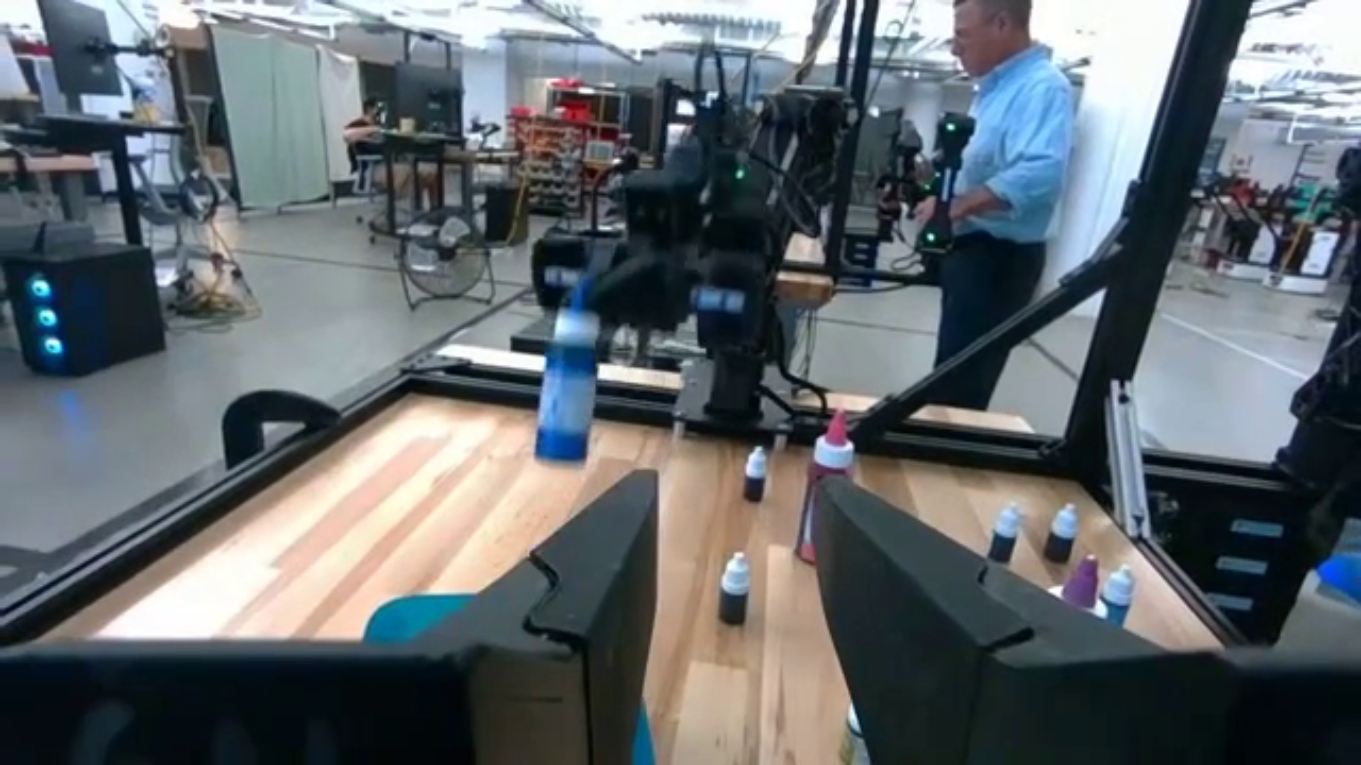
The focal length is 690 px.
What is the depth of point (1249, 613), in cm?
76.2
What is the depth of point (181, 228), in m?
3.976
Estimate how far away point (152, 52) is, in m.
3.696
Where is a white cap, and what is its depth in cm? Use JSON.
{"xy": [1117, 593], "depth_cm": 47.9}
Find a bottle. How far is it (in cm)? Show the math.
Position in the image: (734, 585)
Opposite edges: (730, 624), (739, 552)
Size in pixels = sqrt((739 - 730)^2 + (624 - 552)^2) = 73 px
Physical size ≈ 5.0 cm
Distance = focal length * physical size / size in pixels = 690 * 5.0 / 73 = 47.3 cm
